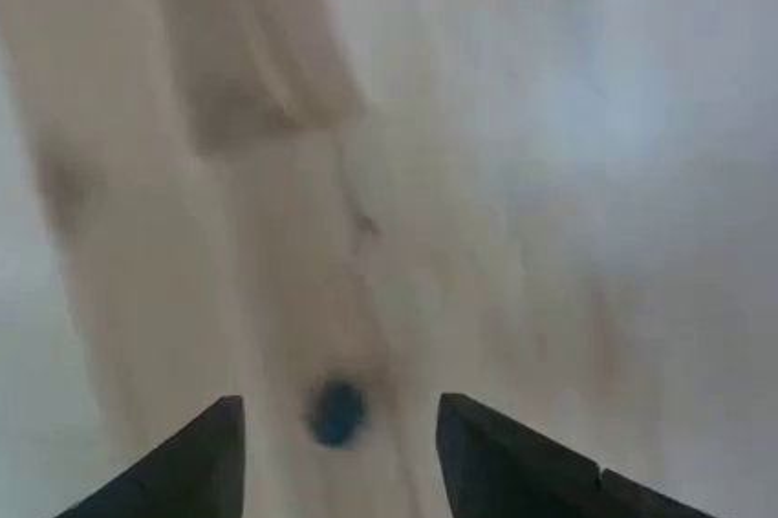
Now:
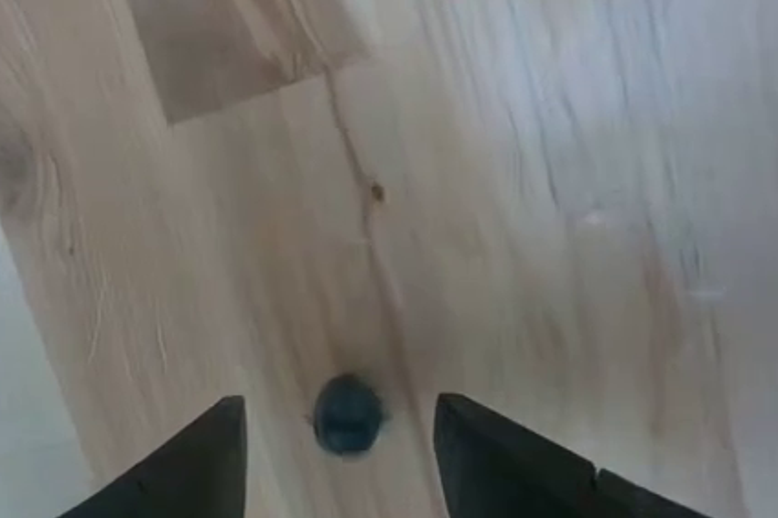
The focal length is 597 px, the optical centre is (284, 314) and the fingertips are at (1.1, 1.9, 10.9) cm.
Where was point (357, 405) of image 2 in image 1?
[346, 405]
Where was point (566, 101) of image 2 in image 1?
[529, 157]
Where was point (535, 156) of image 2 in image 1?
[501, 201]
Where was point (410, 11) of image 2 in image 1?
[404, 80]
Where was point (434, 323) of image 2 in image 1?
[414, 337]
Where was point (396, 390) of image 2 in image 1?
[377, 392]
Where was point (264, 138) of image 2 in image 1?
[276, 177]
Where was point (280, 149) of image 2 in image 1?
[290, 186]
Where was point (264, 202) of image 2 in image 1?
[273, 229]
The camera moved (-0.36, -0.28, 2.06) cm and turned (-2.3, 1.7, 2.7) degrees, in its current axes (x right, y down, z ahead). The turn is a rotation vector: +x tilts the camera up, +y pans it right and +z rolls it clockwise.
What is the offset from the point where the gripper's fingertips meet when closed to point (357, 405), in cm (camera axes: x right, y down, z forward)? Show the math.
Match in image 1: (346, 405)
Lens distortion: small
Without the rotation = (346, 405) rotated by (2.3, -1.7, -2.7) degrees = (331, 378)
Parallax in y = 378 - 405 = -27 px
Pixels from centre = 378 - 314 = 64 px
Depth = (focal length * move down - pixels from centre * move ahead) / parallax = (597 * (-0.28) - 64 * 2.06) / (-27) = (-167.16 - 131.84) / (-27) = -299 / (-27) = 11.1 cm
Right of the camera = (x - centre x) * depth / focal length = (357 - 284) * 11.1 / 597 = 1.4 cm
Down from the camera = (y - centre y) * depth / focal length = (405 - 314) * 11.1 / 597 = 1.7 cm
From the fingertips = (right, down, depth) - fingertips = (1.4, 1.7, 11.1) - (1.1, 1.9, 10.9) = (0.3, -0.2, 0.2) cm
Between the fingers? yes
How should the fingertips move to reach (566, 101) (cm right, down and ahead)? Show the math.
Match in image 1: (529, 157)
Lens distortion: small
Without the rotation = (529, 157) rotated by (2.3, -1.7, -2.7) degrees = (503, 122)
Parallax in x = 503 - 566 = -63 px
Pixels from centre = 503 - 284 = 219 px
Depth = (focal length * move right - pixels from centre * move ahead) / parallax = (597 * (-0.36) - 219 * 2.06) / (-63) = (-214.92 - 451.14) / (-63) = -666.06 / (-63) = 10.6 cm
Right of the camera = (x - centre x) * depth / focal length = (566 - 284) * 10.6 / 597 = 5.0 cm
Down from the camera = (y - centre y) * depth / focal length = (101 - 314) * 10.6 / 597 = -3.8 cm
From the fingertips = (right, down, depth) - fingertips = (5.0, -3.8, 10.6) - (1.1, 1.9, 10.9) = (3.9, -5.7, -0.3) cm
Between the fingers? no
